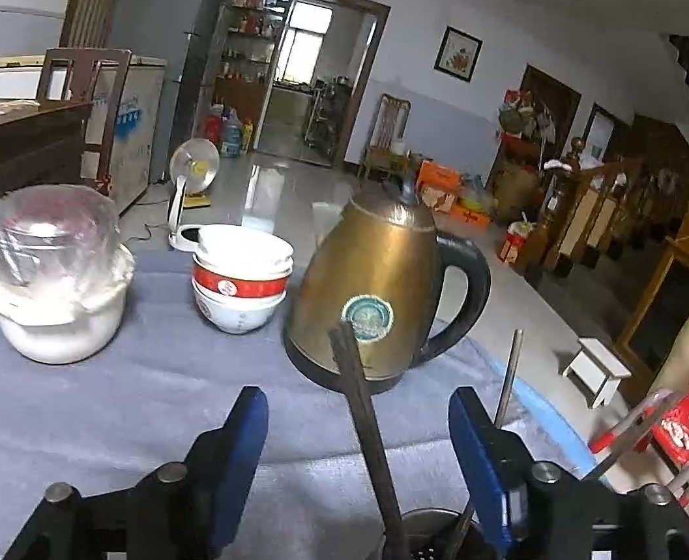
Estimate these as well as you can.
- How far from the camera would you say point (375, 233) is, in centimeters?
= 39.2
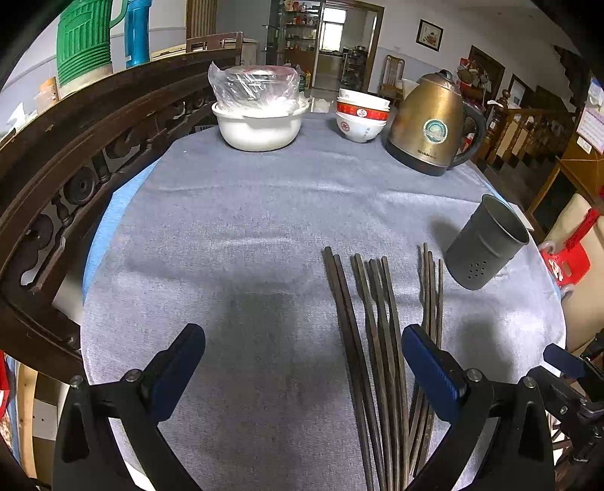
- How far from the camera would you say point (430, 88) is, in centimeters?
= 30.1
